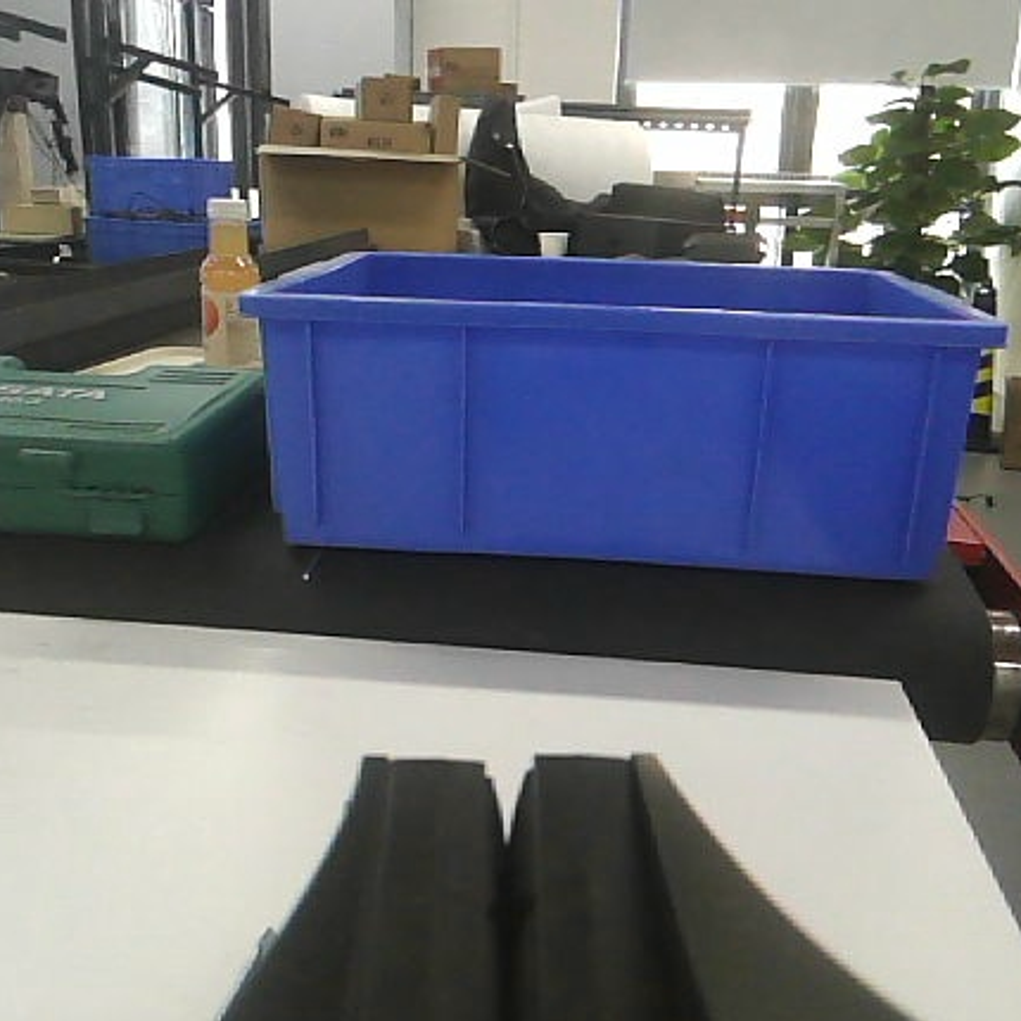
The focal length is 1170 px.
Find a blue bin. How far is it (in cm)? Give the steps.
Location: (618, 411)
Edge pixels: (266, 389), (966, 429)
Apparent size = sqrt((966 - 266)^2 + (429 - 389)^2) = 701 px
Physical size: about 44.4 cm
Distance from the camera = focal length * physical size / apparent size = 1170 * 44.4 / 701 = 74.1 cm
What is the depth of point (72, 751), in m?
0.61
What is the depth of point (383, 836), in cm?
10.0
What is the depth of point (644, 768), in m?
0.11
